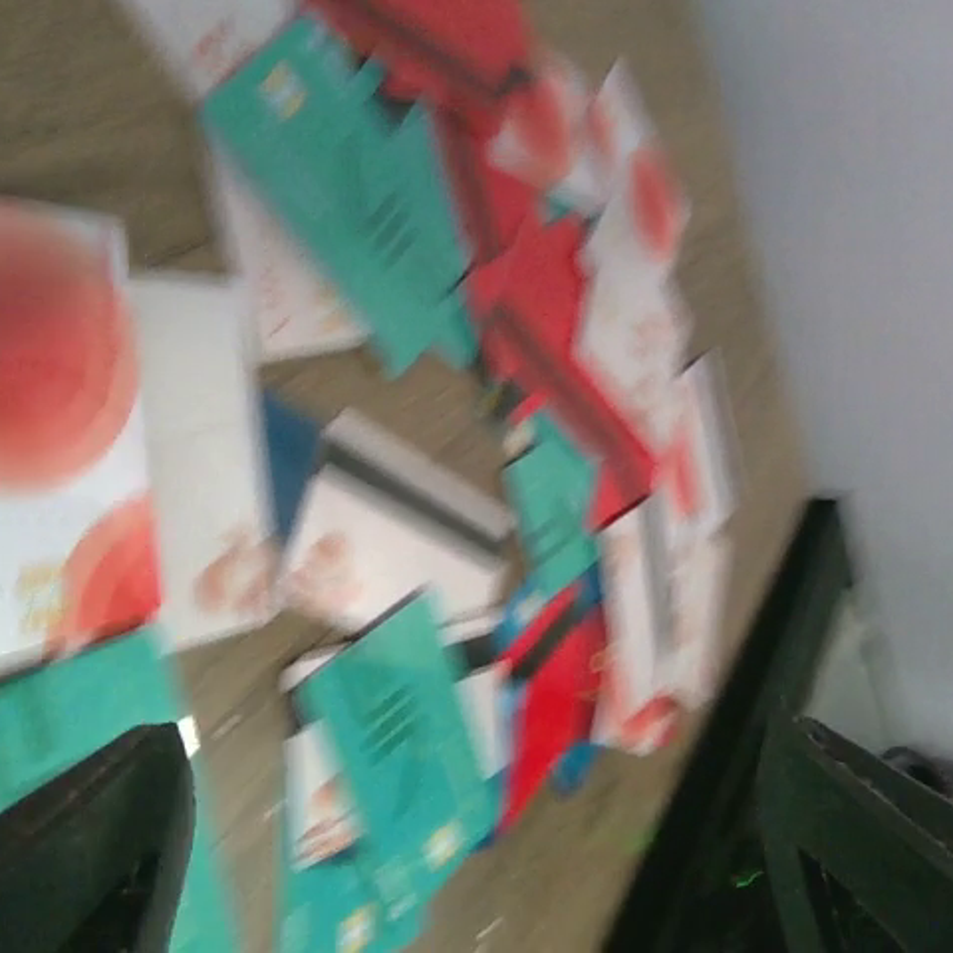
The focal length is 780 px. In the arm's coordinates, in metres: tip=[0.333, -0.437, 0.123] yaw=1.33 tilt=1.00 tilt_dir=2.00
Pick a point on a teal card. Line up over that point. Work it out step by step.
Teal card: at (386, 699)
Where the gripper would land: (85, 690)
Error right in the image: about 0.086 m
Error up in the image: about -0.012 m
Image right, in the arm's axes = (cos(yaw), sin(yaw)) = (cos(1.33), sin(1.33)) = (0.238, 0.971)
Image up, in the arm's axes = (-sin(yaw), cos(yaw)) = (-0.971, 0.238)
Move = error right * image right + error up * image up = 0.086 * (0.238, 0.971) + (-0.012) * (-0.971, 0.238) = (0.032, 0.081) m
Target = tip + move = (0.333, -0.437) + (0.032, 0.081) = (0.365, -0.356) m
Length of the move = sqrt(0.032^2 + 0.081^2) = 0.087 m
Lined up before moving (within 0.02 m)? 0.087 >= 0.02, so no
